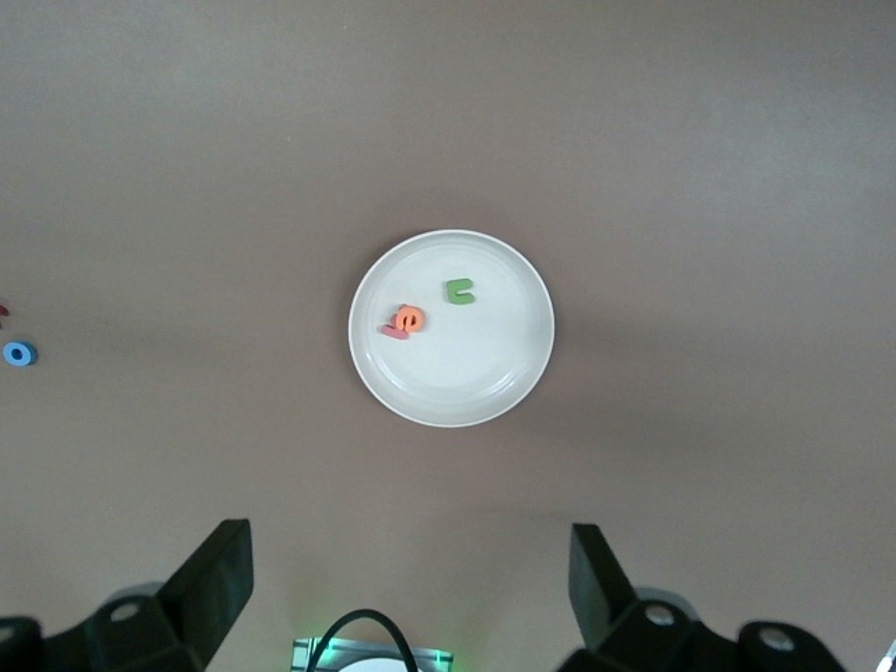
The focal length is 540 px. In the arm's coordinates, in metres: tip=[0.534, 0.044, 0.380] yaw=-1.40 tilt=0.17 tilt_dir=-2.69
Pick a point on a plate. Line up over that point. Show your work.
Plate: at (458, 371)
Going straight down, the gripper lands at: (417, 293)
Gap right in the image ≈ 0.039 m
Gap up in the image ≈ -0.084 m
Image right, in the arm's axes = (cos(yaw), sin(yaw)) = (cos(-1.40), sin(-1.40)) = (0.170, -0.985)
Image up, in the arm's axes = (-sin(yaw), cos(yaw)) = (0.985, 0.170)
Move = gap right · image right + gap up · image up = 0.039 · (0.170, -0.985) + (-0.084) · (0.985, 0.170) = (-0.076, -0.053) m
Goal = tip + move = (0.534, 0.044) + (-0.076, -0.053) = (0.458, -0.009) m
Distance to move = √((-0.076)² + (-0.053)²) = 0.093 m
Already lined up (within 0.02 m)? 0.093 ≥ 0.02, so no
